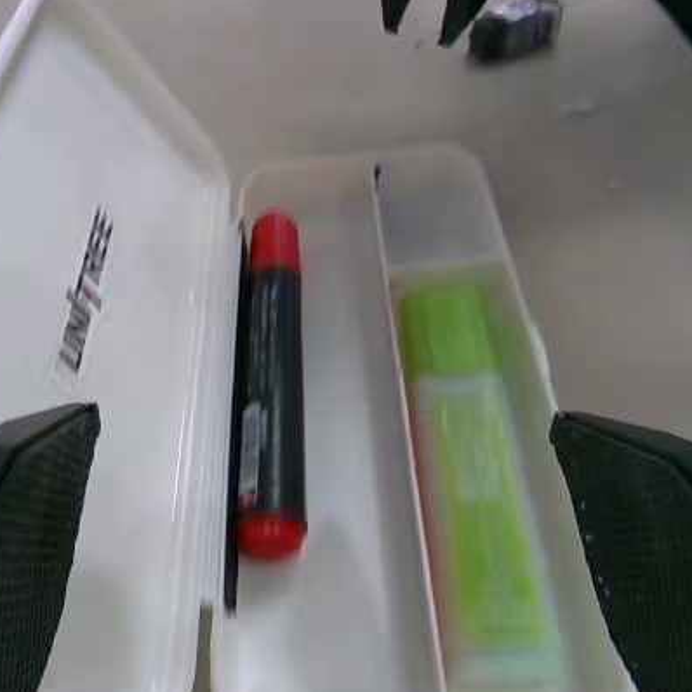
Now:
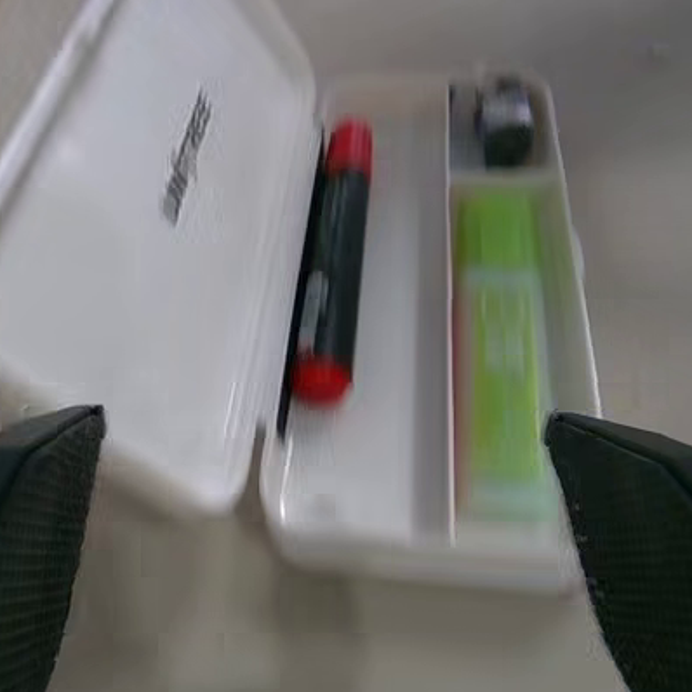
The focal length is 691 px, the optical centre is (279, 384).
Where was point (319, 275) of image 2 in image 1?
[255, 407]
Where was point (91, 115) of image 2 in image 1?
out of view
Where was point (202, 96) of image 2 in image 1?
[101, 212]
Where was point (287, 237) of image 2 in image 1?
[214, 360]
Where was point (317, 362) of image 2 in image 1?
[264, 514]
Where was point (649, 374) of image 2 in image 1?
hidden
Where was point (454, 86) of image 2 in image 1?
[379, 165]
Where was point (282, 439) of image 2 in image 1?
[232, 613]
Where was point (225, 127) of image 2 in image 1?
[129, 244]
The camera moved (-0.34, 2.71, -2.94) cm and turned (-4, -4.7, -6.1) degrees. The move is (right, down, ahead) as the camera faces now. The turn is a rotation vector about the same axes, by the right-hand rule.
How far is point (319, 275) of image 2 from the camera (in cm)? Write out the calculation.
In image 1: (255, 407)
Lens distortion: small
Without the rotation = (255, 407) rotated by (4, 4.7, 6.1) degrees = (312, 359)
Shift in y = 359 - 275 = 84 px
Pixels from centre = 359 - 384 = -25 px
Depth = (focal length × move down - pixels from centre × move ahead) / shift = (691 × 2.71 - (-25) × (-2.94)) / 84 = (1872.61 - 73.5) / 84 = 1799.11 / 84 = 21.4 cm
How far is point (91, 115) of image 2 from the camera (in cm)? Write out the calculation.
In image 1: out of view, so can't triangulate
Estimated depth ≈ 16.6 cm
